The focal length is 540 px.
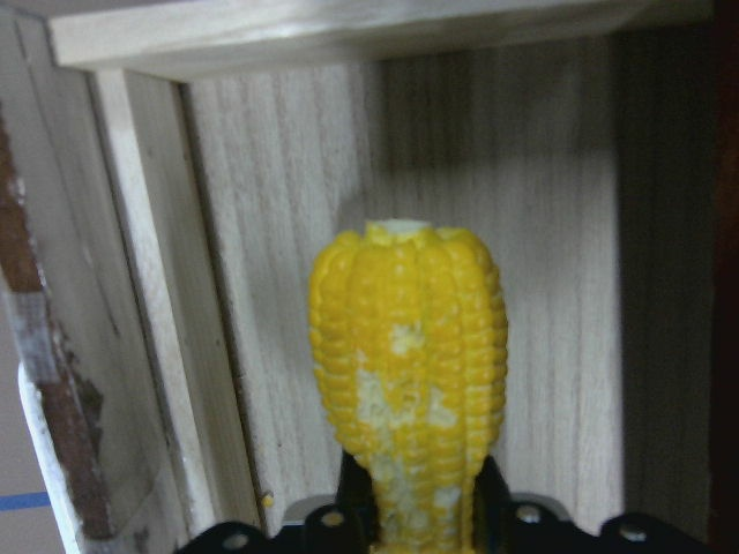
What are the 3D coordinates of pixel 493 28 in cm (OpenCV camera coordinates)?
(3.0, -6.3, 13.4)

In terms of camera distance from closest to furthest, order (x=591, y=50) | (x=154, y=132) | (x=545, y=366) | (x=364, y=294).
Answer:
1. (x=364, y=294)
2. (x=154, y=132)
3. (x=591, y=50)
4. (x=545, y=366)

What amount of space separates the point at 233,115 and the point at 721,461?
158 millimetres

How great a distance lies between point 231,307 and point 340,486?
80mm

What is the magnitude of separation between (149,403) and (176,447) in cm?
1.8

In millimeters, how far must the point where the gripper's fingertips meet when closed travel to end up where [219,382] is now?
68

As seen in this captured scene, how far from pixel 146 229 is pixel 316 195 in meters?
0.06

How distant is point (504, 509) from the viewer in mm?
115

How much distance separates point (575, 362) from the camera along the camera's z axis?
19.2cm

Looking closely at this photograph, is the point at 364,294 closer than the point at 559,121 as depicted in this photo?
Yes

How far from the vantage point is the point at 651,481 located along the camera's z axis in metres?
0.20

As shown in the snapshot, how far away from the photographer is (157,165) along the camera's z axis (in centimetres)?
14.3

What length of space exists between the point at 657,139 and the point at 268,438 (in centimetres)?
16.9

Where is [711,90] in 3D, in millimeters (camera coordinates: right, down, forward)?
(106, -59, 167)

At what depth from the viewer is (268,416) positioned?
0.20 m

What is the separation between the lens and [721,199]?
0.10 metres

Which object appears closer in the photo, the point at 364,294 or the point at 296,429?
the point at 364,294

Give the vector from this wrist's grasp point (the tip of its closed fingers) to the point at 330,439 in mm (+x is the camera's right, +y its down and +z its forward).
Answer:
(-28, 3, 41)

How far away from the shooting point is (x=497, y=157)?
17.4cm

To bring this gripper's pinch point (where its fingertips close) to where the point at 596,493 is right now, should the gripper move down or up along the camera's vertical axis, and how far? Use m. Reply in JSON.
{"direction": "down", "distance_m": 0.025}

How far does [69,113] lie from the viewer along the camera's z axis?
0.12 metres

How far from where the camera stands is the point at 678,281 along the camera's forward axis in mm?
184

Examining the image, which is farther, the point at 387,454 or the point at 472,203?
the point at 472,203

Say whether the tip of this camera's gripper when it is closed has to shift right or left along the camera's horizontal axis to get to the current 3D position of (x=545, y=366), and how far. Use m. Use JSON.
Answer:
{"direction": "right", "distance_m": 0.050}

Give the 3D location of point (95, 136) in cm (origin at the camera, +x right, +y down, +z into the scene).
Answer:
(-6.7, -3.4, 12.9)

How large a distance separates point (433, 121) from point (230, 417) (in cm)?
11.8

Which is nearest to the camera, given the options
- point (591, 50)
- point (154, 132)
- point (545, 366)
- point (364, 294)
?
point (364, 294)
